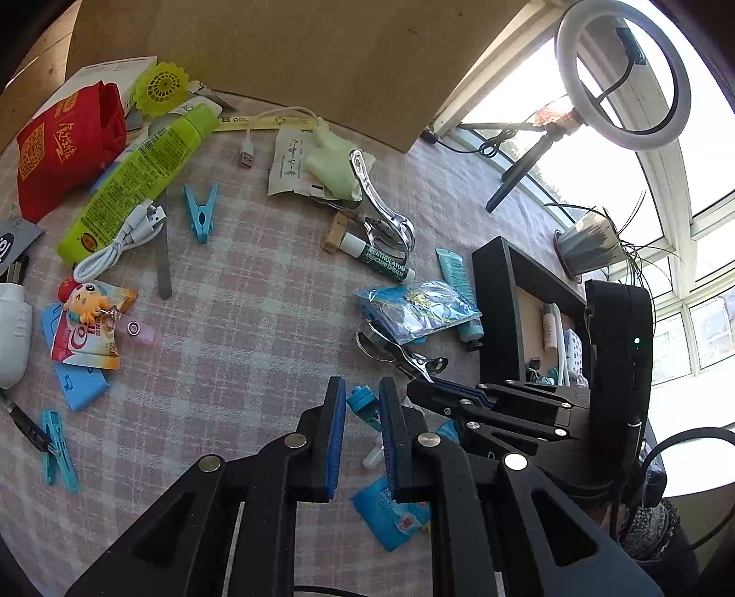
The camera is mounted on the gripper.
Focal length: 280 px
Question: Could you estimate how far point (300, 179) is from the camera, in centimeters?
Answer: 21.3 centimeters.

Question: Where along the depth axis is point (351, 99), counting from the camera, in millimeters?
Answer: 258 millimeters.

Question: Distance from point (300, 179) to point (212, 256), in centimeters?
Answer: 9.6 centimeters.

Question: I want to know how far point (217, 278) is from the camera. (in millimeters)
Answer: 176 millimeters.

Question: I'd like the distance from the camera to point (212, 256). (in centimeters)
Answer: 17.9 centimeters.

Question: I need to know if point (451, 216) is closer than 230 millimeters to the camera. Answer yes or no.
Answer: No.

